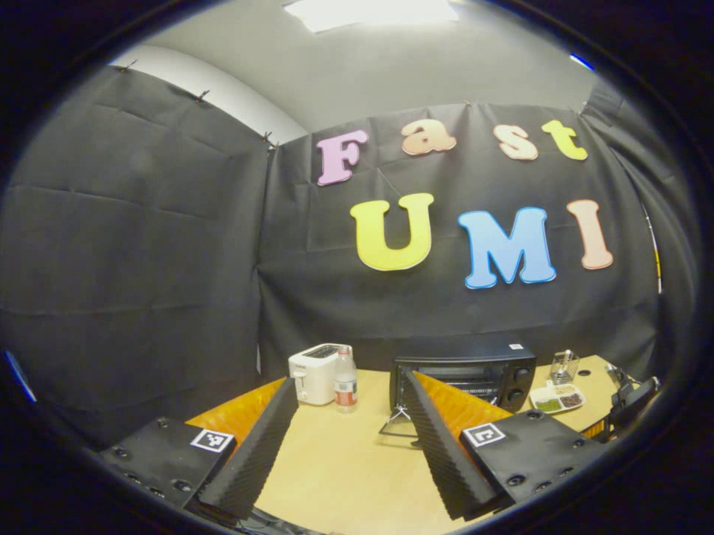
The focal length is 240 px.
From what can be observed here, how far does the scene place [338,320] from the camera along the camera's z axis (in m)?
0.979

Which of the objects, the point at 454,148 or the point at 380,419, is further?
the point at 454,148

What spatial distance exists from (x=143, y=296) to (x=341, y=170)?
1.109 metres

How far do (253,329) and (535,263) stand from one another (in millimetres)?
1252

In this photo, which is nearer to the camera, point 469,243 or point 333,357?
point 333,357

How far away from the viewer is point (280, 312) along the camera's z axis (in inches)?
42.24

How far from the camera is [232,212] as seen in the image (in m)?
1.046

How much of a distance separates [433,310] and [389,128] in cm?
104.8

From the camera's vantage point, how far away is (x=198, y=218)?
877 millimetres

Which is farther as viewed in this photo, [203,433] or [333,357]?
[333,357]

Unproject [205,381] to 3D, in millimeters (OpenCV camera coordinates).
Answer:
(-618, 536, 731)

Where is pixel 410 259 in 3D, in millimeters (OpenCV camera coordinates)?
(204, -34, 894)

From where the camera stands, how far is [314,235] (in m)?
1.084

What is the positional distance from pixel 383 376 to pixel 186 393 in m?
0.815

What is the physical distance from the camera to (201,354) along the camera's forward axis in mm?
760

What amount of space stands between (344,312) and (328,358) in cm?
33.2

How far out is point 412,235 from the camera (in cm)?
90.5

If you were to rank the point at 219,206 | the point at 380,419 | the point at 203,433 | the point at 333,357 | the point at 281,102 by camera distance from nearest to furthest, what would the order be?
the point at 203,433 → the point at 380,419 → the point at 333,357 → the point at 219,206 → the point at 281,102

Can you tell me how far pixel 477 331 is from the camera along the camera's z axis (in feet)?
2.555

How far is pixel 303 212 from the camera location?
1141 millimetres

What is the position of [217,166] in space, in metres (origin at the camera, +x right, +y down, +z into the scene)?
(-0.721, -0.616, 0.990)

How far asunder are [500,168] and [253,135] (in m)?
1.475

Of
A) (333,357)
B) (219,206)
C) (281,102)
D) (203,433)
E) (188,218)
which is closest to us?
(203,433)
